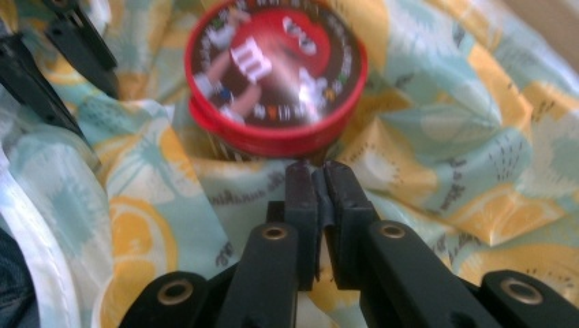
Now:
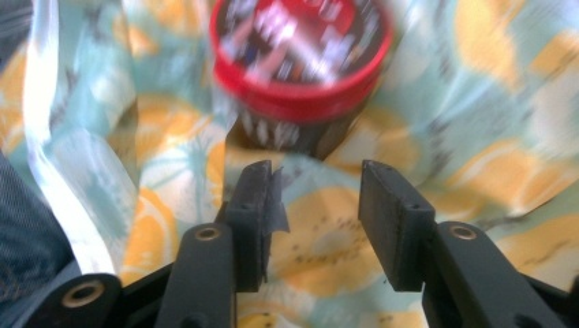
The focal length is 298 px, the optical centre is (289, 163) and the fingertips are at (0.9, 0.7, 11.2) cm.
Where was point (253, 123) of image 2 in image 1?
[227, 151]
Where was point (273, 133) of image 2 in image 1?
[249, 158]
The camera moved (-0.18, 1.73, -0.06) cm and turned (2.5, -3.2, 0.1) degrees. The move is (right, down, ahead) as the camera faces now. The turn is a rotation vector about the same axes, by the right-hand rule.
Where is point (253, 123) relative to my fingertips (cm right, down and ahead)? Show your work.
In image 1: (227, 151)
Lens distortion: small
Corrected for the turn = (227, 151) rotated by (-2.5, 3.2, -0.1) degrees = (244, 164)
Shift in y = 164 - 123 = 41 px
Pixels from centre = 164 - 163 = 1 px
Depth = (focal length * move down - pixels from centre * move ahead) / shift = (298 * 1.73 - 1 * (-0.06)) / 41 = (515.54 - (-0.06)) / 41 = 515.6 / 41 = 12.6 cm
Right of the camera = (x - centre x) * depth / focal length = (253 - 289) * 12.6 / 298 = -1.5 cm
Down from the camera = (y - centre y) * depth / focal length = (123 - 163) * 12.6 / 298 = -1.7 cm
Offset = (right, down, depth) - fingertips = (-1.5, -1.7, 12.6) - (0.9, 0.7, 11.2) = (-2.4, -2.4, 1.4) cm
Is that point where the fingertips would close? no
